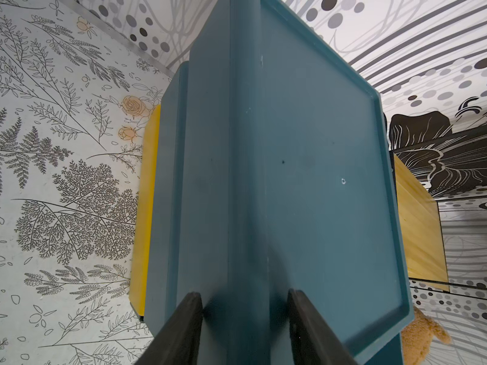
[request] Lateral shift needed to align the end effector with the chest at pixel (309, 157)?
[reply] Right 45 millimetres
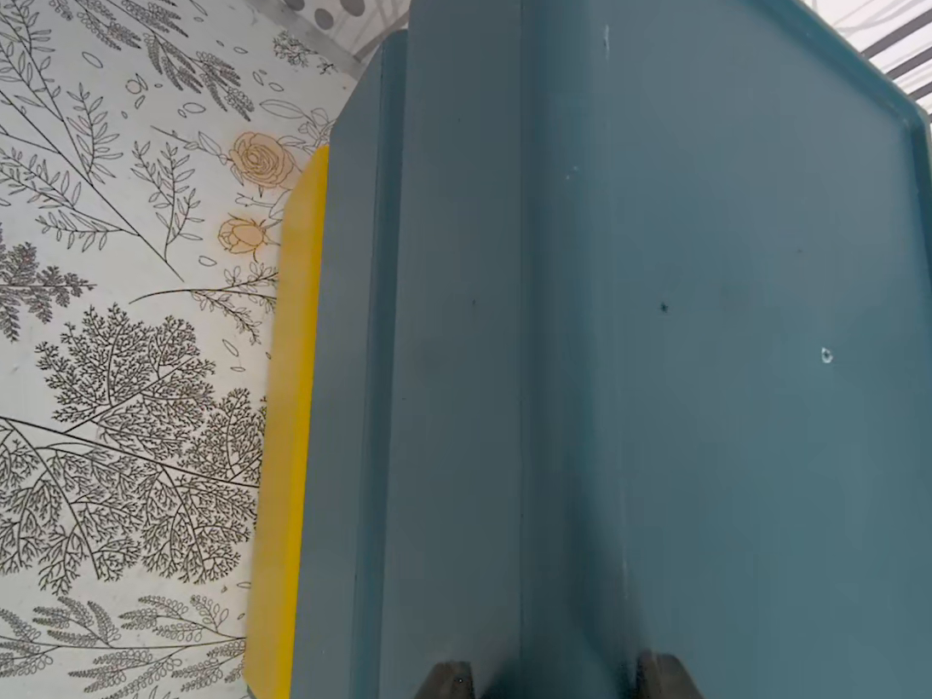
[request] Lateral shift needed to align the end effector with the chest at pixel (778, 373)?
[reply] Right 61 millimetres
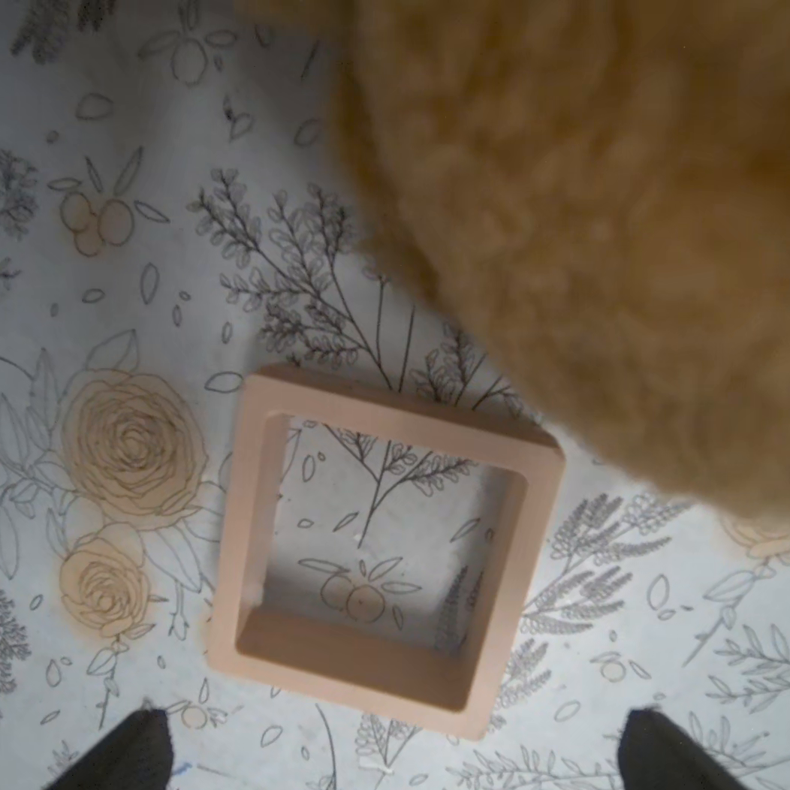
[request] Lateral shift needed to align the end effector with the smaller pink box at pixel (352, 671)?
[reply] Left 11 millimetres
